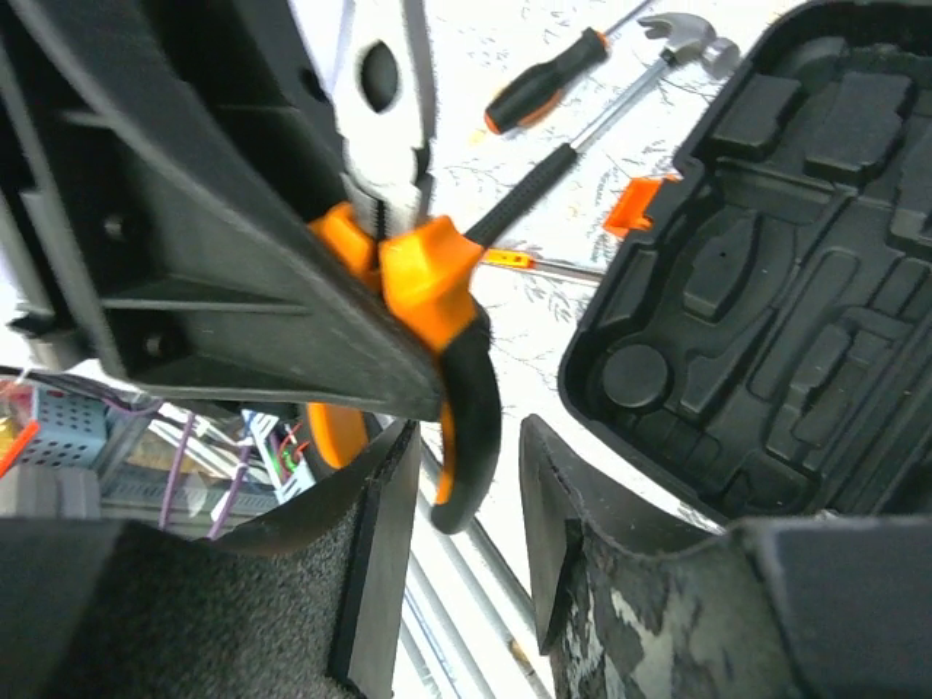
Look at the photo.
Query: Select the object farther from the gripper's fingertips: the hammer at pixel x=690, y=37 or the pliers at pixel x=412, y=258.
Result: hammer
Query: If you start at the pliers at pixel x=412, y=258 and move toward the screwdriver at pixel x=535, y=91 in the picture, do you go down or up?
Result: up
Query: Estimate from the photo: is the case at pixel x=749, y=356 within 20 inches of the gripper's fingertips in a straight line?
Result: Yes
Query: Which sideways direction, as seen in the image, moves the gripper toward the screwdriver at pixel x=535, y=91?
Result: right
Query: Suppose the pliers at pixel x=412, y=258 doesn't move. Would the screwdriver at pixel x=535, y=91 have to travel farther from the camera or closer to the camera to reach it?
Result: closer
